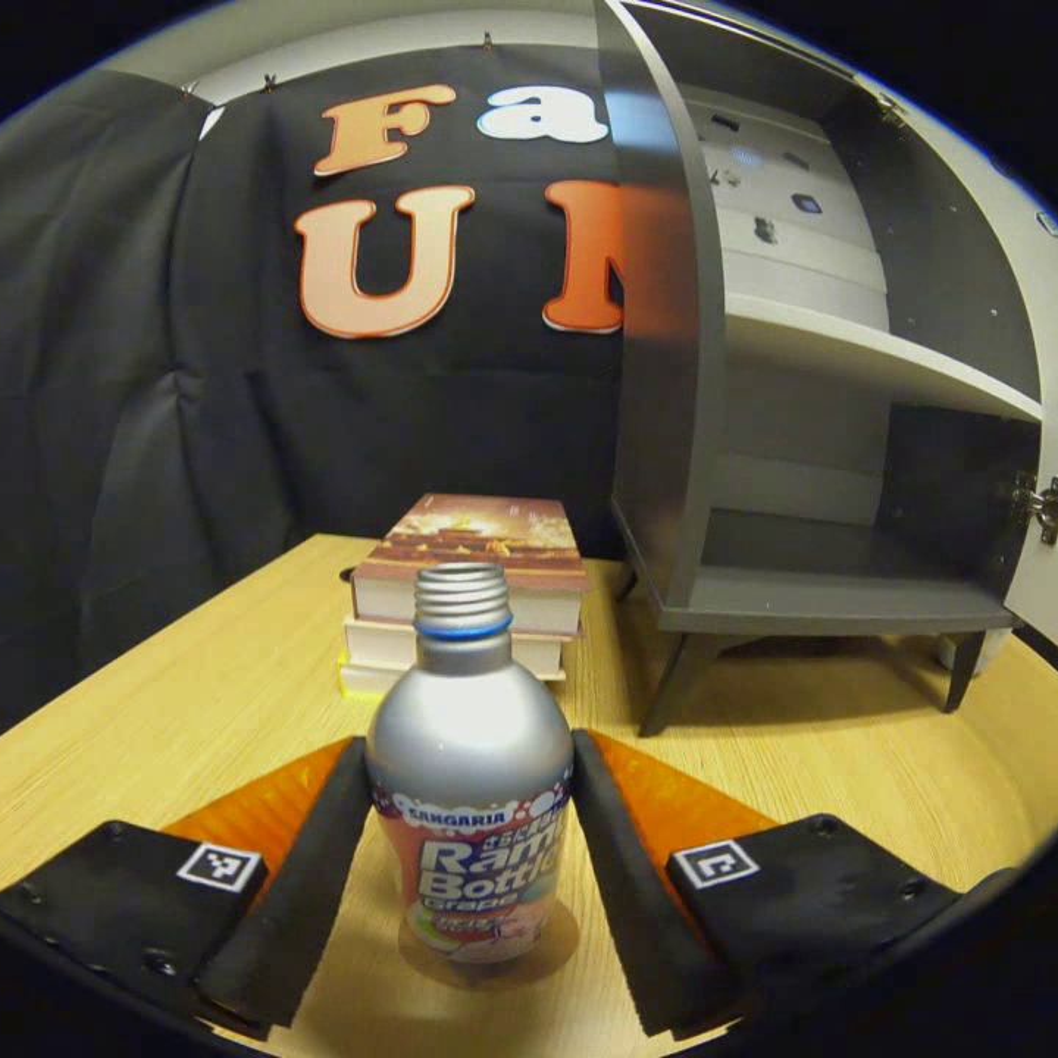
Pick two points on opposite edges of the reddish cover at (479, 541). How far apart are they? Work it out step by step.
Physical size: about 17.4 cm
Edge pixels: (384, 537), (576, 546)
Size in the image = sqrt((576 - 384)^2 + (546 - 537)^2) = 192 px
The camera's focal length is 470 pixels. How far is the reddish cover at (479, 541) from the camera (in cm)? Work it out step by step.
Distance from the camera = focal length * physical size / size in the image = 470 * 17.4 / 192 = 42.6 cm
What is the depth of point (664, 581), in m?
0.275
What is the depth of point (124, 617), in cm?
64.0
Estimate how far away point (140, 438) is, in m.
0.650
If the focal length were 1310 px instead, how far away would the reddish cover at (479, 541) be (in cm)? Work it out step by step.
Distance from the camera = focal length * physical size / size in the image = 1310 * 17.4 / 192 = 118.7 cm
